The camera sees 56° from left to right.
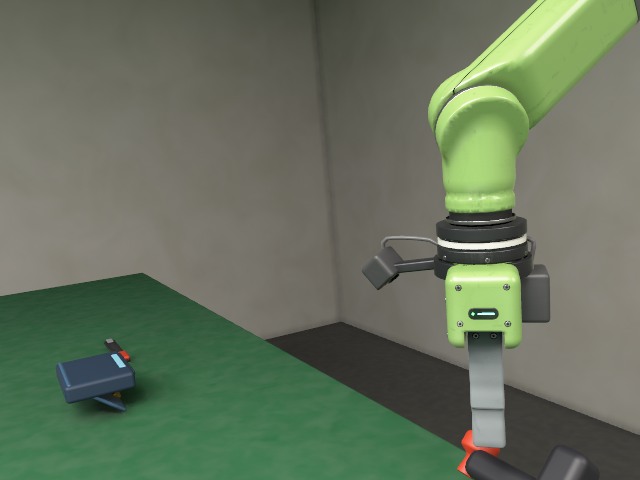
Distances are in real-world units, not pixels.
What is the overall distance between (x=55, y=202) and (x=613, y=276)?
2.842 m

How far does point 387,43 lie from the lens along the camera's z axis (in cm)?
341.0

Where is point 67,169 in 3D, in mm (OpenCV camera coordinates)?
(-1421, -397, 3398)

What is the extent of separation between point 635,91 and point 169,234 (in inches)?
102.90

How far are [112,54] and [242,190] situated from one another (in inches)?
43.60

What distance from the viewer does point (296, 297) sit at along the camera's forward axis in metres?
4.162

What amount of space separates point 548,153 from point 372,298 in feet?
5.555

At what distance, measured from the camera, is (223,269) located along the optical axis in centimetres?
389.0

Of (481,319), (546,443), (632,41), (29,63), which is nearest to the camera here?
(481,319)

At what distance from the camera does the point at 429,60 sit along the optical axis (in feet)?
10.240

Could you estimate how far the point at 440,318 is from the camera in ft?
10.975

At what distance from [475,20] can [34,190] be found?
8.099 ft

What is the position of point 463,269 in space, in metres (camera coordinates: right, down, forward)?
(0.096, 0.020, 0.404)

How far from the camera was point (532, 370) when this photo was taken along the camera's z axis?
2.803m

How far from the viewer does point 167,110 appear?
3.640 m

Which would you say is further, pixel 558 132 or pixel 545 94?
pixel 558 132

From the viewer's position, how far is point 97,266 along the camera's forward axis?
11.534ft

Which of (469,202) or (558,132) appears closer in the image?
(469,202)

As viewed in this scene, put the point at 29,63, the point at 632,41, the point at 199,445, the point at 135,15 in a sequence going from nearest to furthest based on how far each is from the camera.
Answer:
the point at 199,445, the point at 632,41, the point at 29,63, the point at 135,15

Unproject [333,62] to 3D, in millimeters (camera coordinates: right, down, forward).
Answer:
(88, -1159, 3942)

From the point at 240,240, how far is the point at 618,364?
7.688 feet

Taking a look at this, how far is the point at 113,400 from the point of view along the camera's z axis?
119.8cm

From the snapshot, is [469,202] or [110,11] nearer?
[469,202]
